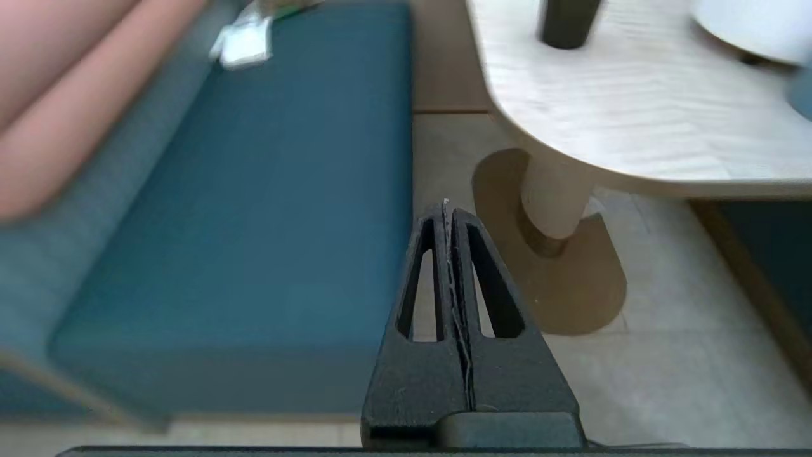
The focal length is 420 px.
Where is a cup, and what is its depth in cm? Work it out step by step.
Position in the image: (566, 23)
Edges: (538, 24), (592, 24)
Size in pixels = 592 - 538 = 54 px
Actual size ≈ 5.9 cm
Distance = focal length × actual size / size in pixels = 420 × 5.9 / 54 = 45.9 cm
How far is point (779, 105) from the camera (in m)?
0.418
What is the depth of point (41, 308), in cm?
53.3
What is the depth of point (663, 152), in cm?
37.1
